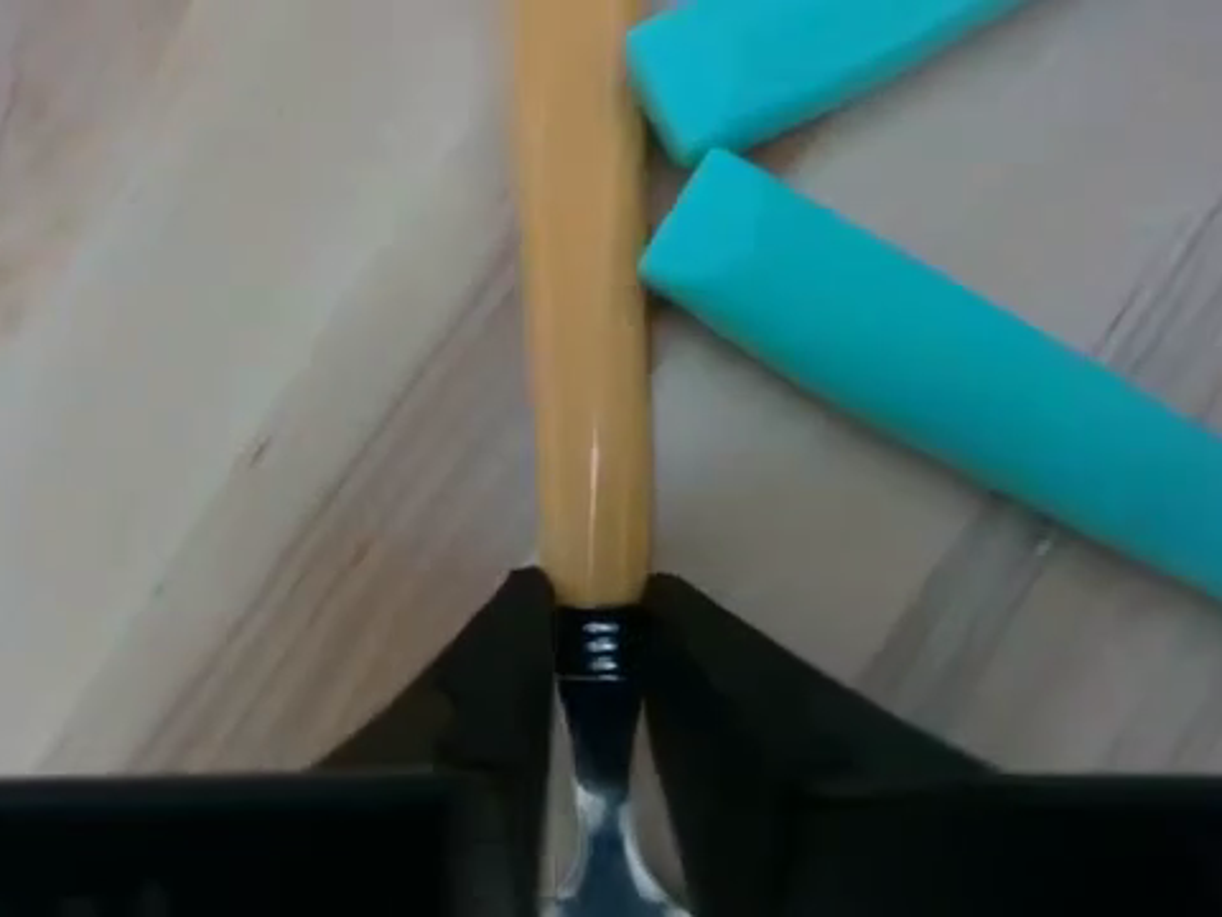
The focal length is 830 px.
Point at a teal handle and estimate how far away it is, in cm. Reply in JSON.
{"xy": [838, 309], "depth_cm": 8.7}
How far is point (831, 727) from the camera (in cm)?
6.5
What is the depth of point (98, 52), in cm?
11.6
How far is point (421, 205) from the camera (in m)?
0.106
